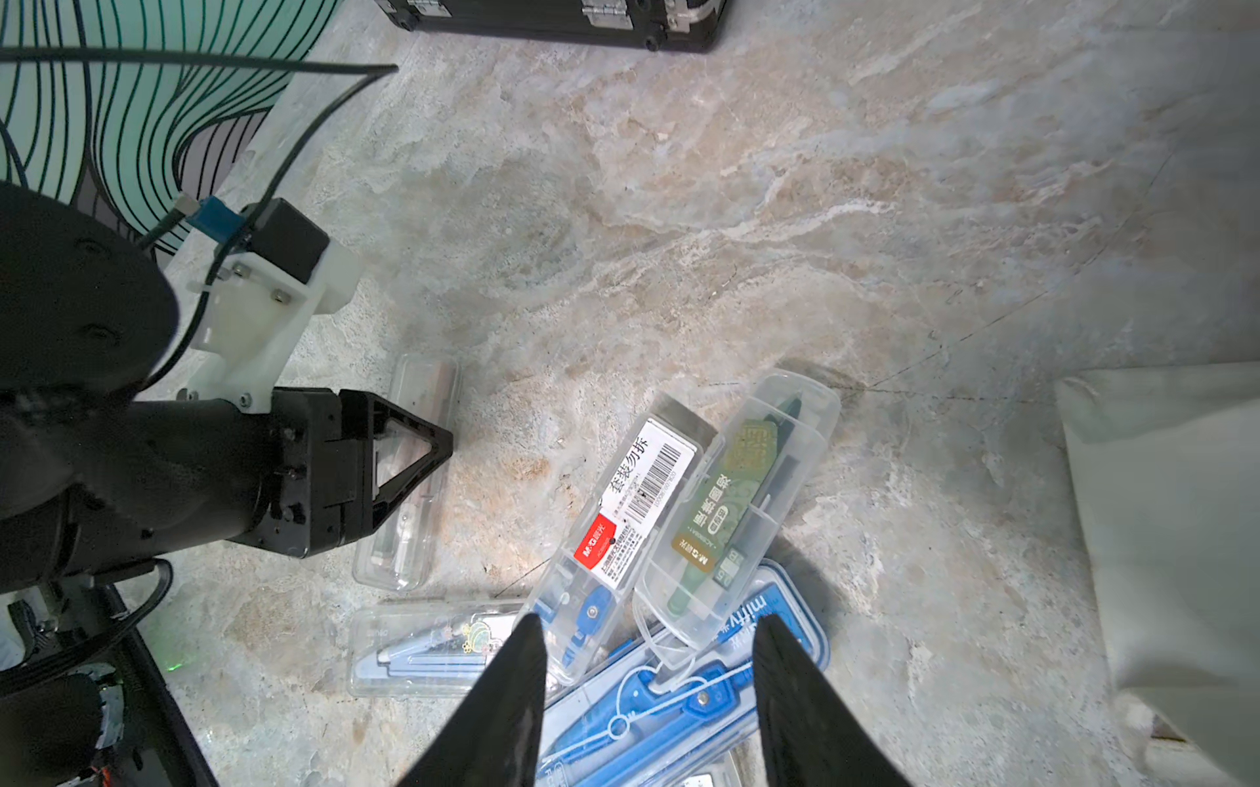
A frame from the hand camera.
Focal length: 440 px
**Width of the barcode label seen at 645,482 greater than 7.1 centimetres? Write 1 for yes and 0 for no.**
0

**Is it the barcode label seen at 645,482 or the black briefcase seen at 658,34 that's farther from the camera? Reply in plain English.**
It's the black briefcase.

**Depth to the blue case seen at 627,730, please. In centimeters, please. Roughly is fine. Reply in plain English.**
Roughly 20 centimetres.

